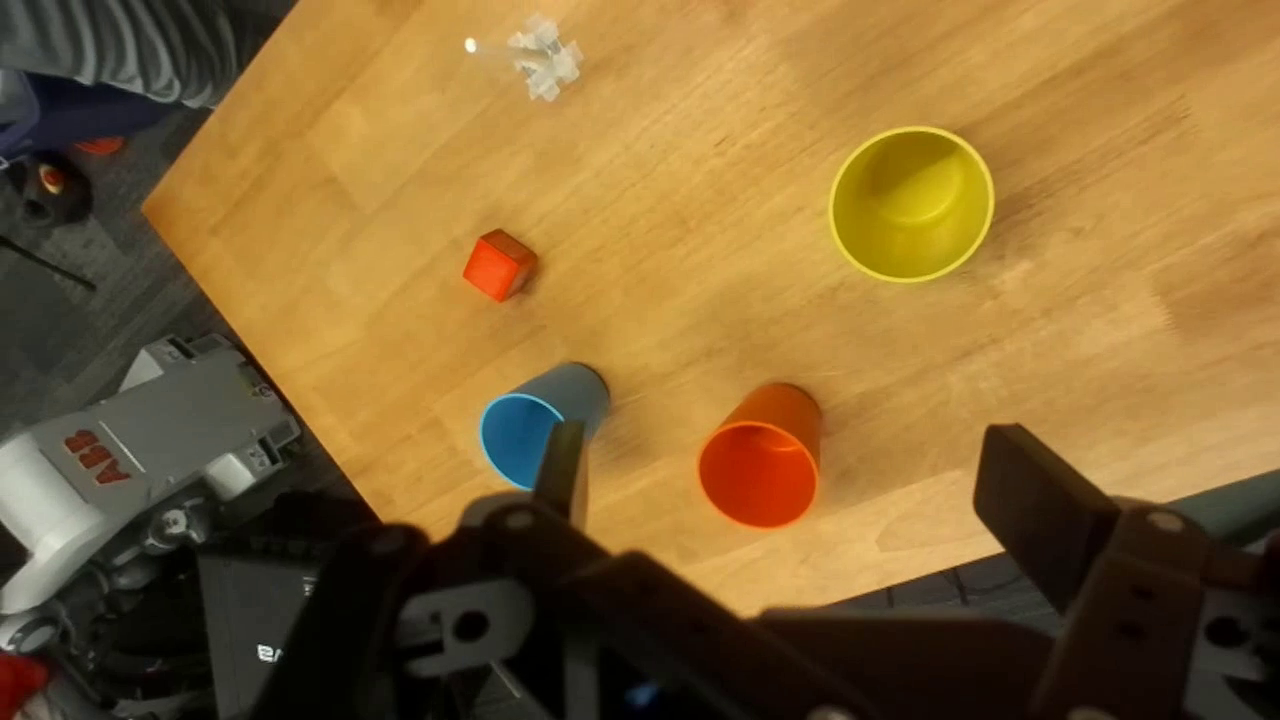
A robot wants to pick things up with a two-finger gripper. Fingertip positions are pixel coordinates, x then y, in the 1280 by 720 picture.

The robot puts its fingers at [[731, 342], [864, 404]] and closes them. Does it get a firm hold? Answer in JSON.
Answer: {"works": false, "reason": "misses"}

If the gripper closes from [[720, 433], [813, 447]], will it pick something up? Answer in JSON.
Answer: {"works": false, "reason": "too_narrow"}

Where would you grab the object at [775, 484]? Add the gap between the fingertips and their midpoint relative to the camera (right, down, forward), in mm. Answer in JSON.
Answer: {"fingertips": [[701, 427], [831, 484]], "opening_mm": 90, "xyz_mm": [79, 59, 475]}

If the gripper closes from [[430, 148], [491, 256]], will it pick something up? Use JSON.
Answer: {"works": false, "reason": "finger_hits_object"}

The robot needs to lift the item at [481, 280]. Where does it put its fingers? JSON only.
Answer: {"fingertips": [[476, 208], [536, 312]]}

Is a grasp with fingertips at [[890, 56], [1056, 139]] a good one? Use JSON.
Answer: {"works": false, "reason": "slips"}

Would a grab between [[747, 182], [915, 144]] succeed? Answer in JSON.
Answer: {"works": false, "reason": "finger_hits_object"}

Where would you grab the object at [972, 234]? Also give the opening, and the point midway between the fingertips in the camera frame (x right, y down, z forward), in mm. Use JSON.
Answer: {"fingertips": [[824, 188], [1003, 206]], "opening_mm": 90, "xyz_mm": [141, -88, 386]}

